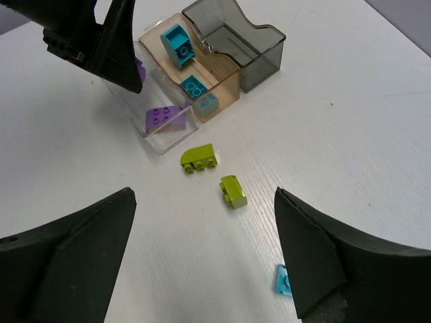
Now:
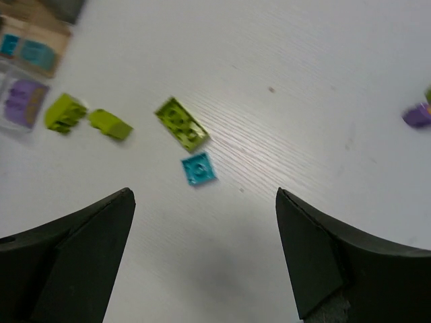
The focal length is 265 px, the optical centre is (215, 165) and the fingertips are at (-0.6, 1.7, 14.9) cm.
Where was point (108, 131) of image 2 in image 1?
[232, 200]
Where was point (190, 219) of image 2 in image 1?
out of view
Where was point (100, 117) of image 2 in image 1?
[231, 183]
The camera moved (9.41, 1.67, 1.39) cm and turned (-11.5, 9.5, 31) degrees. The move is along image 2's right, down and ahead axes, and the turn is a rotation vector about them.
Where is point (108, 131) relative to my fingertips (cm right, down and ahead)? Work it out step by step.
Match in image 1: (232, 200)
Lens distortion: small
With the camera's turn undone = (232, 200) rotated by (11.5, -9.5, -31) degrees = (191, 147)
Parallax in x = 191 - 108 = 83 px
Pixels from centre = 191 - 215 = -24 px
Depth = (focal length × move right - pixels from centre × move ahead) / parallax = (265 × 9.41 - (-24) × 1.39) / 83 = (2493.65 - (-33.36)) / 83 = 2527.01 / 83 = 30.4 cm
Right of the camera = (x - centre x) × depth / focal length = (108 - 215) × 30.4 / 265 = -12.3 cm
Down from the camera = (y - centre y) × depth / focal length = (131 - 165) × 30.4 / 265 = -3.9 cm
From the fingertips = (right, down, depth) - fingertips = (-12.3, -3.9, 30.4) - (-0.6, 1.7, 14.9) = (-11.7, -5.6, 15.5) cm
Between the fingers? no
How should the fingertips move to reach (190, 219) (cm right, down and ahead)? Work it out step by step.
Match in image 1: out of view, so can't triangulate
Estimated depth ≈ 32.1 cm
Right of the camera = (x - centre x) × depth / focal length = (190 - 215) × 32.1 / 265 = -3.0 cm
Down from the camera = (y - centre y) × depth / focal length = (219 - 165) × 32.1 / 265 = 6.5 cm
From the fingertips = (right, down, depth) - fingertips = (-3.0, 6.5, 32.1) - (-0.6, 1.7, 14.9) = (-2.4, 4.8, 17.2) cm
Between the fingers? no
